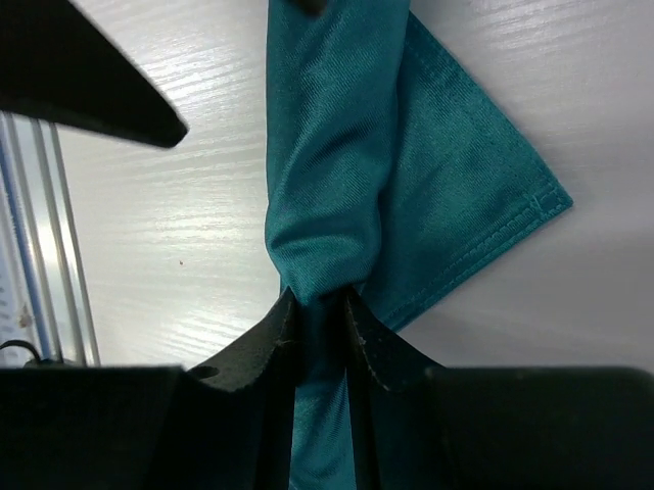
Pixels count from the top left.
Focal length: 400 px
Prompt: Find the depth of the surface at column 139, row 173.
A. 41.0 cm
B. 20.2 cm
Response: B.

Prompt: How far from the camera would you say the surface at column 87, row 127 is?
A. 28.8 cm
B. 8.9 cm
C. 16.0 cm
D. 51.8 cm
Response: B.

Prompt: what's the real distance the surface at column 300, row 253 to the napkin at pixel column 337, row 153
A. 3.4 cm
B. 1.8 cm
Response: A.

